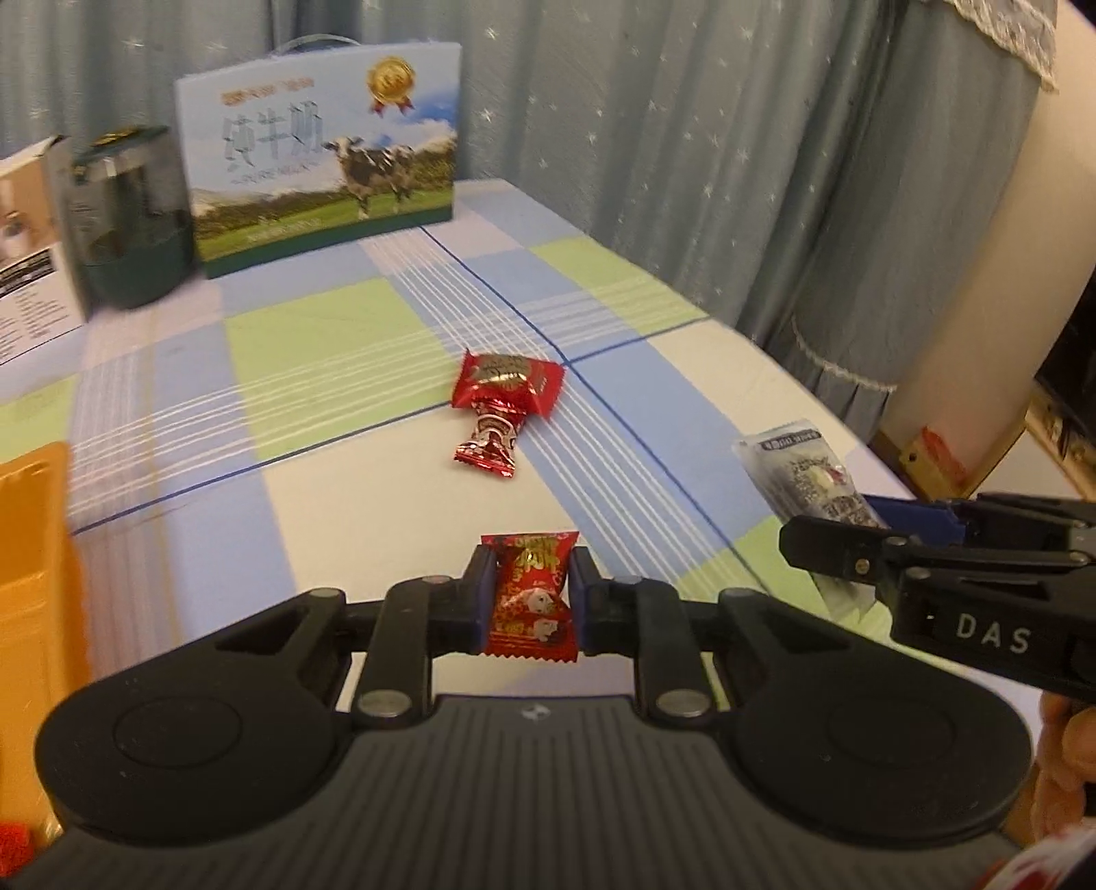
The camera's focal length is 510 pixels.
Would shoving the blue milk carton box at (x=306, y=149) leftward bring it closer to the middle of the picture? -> No
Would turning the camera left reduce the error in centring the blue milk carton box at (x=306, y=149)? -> Yes
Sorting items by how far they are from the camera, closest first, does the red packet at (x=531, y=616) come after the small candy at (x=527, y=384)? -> No
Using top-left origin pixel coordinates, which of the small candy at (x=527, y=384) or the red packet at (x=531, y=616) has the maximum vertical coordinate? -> The red packet
